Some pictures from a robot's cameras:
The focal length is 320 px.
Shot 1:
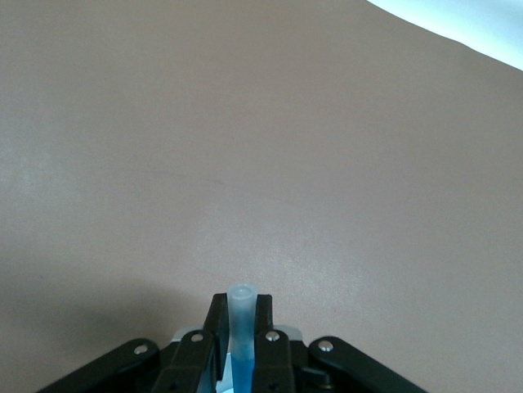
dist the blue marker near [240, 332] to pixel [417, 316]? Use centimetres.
24

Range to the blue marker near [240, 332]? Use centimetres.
15

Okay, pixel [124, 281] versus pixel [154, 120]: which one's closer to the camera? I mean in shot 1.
pixel [124, 281]

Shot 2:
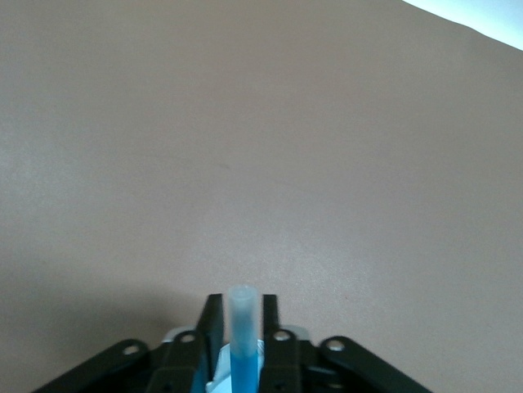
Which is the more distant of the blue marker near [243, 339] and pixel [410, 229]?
pixel [410, 229]

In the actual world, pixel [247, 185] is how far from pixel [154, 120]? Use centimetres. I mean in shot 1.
12

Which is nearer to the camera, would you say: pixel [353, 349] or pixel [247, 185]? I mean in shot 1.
pixel [353, 349]

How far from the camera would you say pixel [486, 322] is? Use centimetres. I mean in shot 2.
30

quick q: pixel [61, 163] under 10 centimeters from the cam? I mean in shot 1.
No.

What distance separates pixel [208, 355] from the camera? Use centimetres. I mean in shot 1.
11

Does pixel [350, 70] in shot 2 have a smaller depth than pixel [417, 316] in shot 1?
No.

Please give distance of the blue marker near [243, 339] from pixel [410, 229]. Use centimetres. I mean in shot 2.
24

